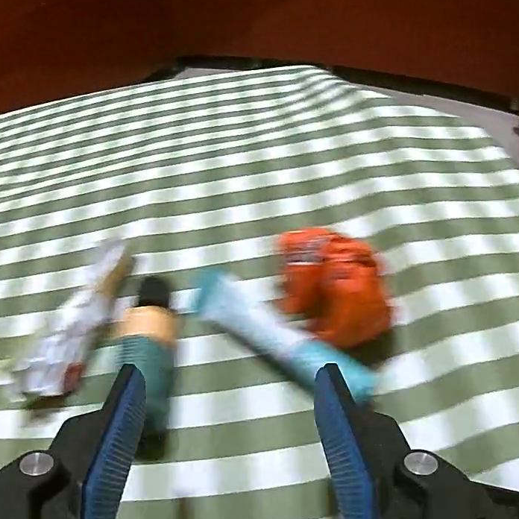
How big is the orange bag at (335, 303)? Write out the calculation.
Physical size: about 4.4 cm
Opposite edges: (333, 232), (337, 346)
Size in pixels = sqrt((337 - 333)^2 + (346 - 232)^2) = 114 px
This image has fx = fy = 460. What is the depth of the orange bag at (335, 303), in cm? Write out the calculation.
Depth = focal length * physical size / size in pixels = 460 * 4.4 / 114 = 17.8 cm
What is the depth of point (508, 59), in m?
1.306
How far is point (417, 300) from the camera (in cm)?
19.3
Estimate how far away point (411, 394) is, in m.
0.166
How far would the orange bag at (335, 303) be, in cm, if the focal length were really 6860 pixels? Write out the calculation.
Depth = focal length * physical size / size in pixels = 6860 * 4.4 / 114 = 264.8 cm
